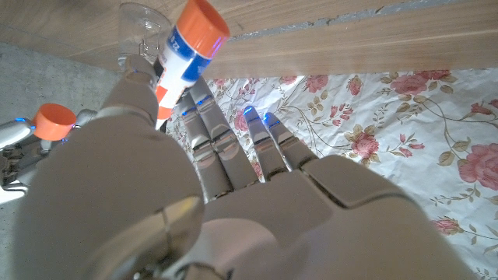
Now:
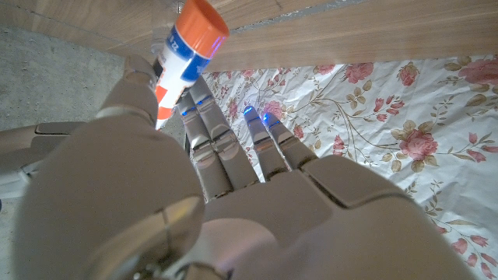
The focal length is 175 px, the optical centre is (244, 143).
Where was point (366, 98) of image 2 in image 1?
[324, 106]
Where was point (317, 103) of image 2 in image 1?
[283, 111]
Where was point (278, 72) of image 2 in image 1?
[248, 82]
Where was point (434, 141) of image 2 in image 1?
[376, 142]
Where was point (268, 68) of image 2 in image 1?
[239, 78]
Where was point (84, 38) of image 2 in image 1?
[40, 44]
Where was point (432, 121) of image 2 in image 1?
[374, 125]
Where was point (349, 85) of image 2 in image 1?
[310, 95]
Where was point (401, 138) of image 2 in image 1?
[352, 140]
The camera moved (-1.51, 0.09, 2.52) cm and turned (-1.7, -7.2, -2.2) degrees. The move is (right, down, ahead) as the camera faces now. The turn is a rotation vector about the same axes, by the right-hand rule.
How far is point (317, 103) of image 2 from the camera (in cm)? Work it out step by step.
In image 1: (283, 111)
Lens distortion: small
Corrected for the turn = (283, 111) rotated by (1.7, 7.2, 2.2) degrees = (309, 106)
Shift in x = 309 − 317 = -8 px, too small to triangulate
Estimated depth ≈ 51.6 cm
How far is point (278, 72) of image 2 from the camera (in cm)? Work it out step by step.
In image 1: (248, 82)
Lens distortion: small, but non-square pixels can throw off triangulation
Estimated depth ≈ 59.5 cm
